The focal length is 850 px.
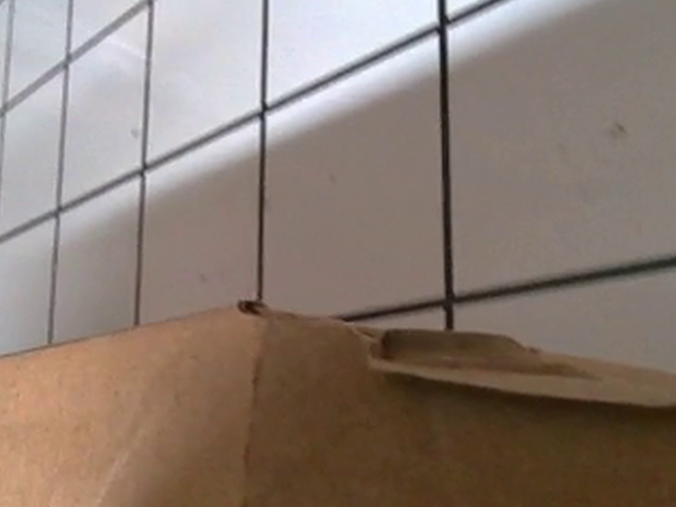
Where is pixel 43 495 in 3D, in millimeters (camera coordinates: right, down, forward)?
(-37, 30, 101)

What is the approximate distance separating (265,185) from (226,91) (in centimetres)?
6.1

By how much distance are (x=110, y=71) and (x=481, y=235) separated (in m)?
0.297

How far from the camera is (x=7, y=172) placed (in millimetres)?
591

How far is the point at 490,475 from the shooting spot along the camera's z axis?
0.066 m

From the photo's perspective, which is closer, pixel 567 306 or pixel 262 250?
pixel 567 306

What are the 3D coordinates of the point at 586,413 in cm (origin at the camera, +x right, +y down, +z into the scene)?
(1.9, 1.3, 6.7)

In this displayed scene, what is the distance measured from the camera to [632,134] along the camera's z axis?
0.828 ft

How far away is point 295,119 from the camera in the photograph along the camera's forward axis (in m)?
0.364

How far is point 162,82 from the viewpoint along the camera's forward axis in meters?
0.451

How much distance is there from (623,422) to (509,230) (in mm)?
213

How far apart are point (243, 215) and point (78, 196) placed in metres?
0.168

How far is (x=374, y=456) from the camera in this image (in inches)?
2.68

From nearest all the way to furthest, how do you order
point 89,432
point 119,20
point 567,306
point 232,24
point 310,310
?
point 89,432 < point 567,306 < point 310,310 < point 232,24 < point 119,20

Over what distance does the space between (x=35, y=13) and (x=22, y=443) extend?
0.552 metres

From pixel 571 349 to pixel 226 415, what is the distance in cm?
19.6

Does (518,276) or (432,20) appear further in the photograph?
(432,20)

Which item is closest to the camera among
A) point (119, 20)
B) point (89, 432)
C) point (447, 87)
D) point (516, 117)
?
point (89, 432)

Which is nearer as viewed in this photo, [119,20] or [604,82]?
[604,82]

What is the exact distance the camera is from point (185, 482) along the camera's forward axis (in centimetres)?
7.7

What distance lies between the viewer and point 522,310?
0.267 m

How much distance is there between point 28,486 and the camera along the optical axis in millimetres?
106

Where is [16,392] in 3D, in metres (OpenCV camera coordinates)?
(-0.046, 0.020, 0.116)
